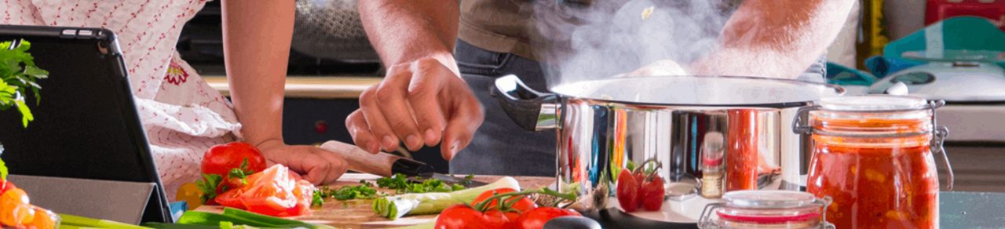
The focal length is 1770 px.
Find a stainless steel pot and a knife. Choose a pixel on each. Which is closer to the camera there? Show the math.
Stainless steel pot: pixel (670, 129), depth ≈ 149.7 cm
Knife: pixel (389, 165), depth ≈ 209.5 cm
Compare the depths: 149.7 < 209.5
Closer: stainless steel pot
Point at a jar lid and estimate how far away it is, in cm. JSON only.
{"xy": [872, 103], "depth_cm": 140.5}
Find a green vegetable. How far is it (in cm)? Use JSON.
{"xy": [433, 200], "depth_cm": 182.7}
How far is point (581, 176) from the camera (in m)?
1.566
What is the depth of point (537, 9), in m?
2.269
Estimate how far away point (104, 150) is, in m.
1.570
